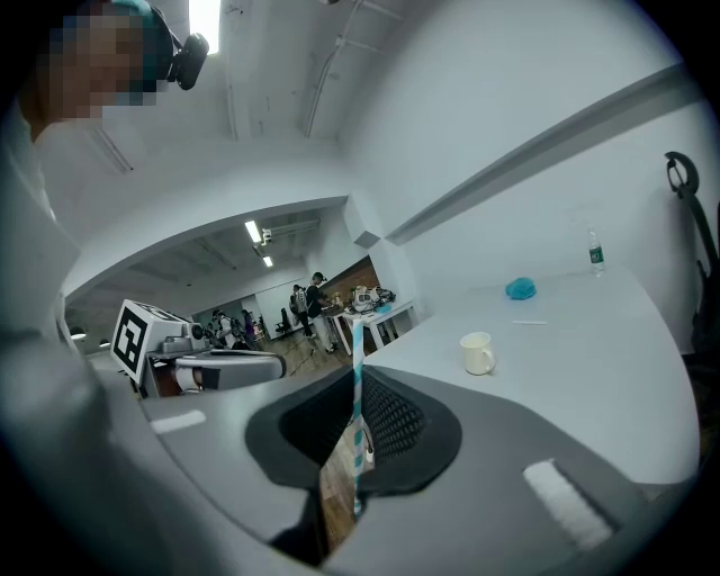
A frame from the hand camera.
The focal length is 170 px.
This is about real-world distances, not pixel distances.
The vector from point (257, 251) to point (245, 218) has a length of 3.06 m.
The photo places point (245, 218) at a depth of 1.51 m.
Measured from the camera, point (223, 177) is 1.34 m away.
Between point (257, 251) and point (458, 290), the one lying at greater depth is point (257, 251).
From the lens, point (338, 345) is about 3.25 m away.
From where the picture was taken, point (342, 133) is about 1.87 m away.
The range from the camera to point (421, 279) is 1.82 m.
